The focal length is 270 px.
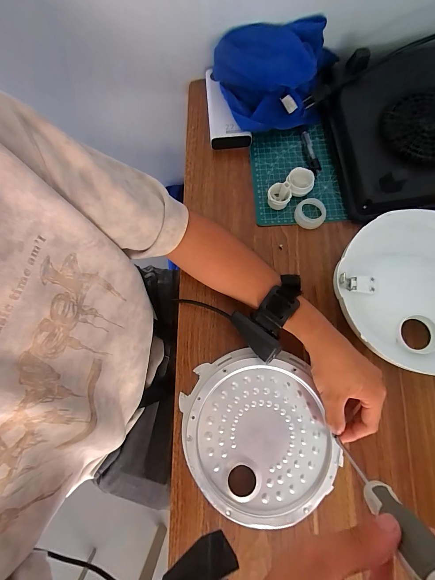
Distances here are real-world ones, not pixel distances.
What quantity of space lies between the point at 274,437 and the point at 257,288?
0.608 feet

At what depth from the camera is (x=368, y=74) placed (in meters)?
0.397

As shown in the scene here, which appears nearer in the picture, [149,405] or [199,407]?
[199,407]

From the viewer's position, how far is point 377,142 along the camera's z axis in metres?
0.401

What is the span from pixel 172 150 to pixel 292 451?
0.707 metres

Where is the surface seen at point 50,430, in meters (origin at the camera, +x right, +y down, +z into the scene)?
(-0.163, 0.137, 0.262)

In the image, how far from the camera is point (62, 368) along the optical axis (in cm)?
27.0

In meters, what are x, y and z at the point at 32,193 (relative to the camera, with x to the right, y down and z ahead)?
(-0.137, -0.072, 0.199)

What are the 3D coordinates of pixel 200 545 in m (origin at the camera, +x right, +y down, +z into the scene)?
(-0.014, 0.214, 0.225)

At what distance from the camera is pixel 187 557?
228 mm

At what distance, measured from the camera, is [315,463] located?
0.327m

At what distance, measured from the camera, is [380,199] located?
381 millimetres

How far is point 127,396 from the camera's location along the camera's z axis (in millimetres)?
392

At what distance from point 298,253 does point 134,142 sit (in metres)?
0.586

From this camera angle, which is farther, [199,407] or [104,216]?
[199,407]

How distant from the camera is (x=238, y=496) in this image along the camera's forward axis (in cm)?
30.9

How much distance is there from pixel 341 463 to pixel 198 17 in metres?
0.852

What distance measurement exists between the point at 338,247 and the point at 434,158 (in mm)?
172

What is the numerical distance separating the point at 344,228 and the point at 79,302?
37.9 cm

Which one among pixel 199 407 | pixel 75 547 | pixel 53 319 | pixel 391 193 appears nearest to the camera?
pixel 53 319

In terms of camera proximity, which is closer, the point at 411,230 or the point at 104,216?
the point at 104,216

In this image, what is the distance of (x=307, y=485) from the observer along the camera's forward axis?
1.044 ft

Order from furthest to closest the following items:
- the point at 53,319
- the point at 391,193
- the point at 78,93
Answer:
the point at 78,93
the point at 391,193
the point at 53,319
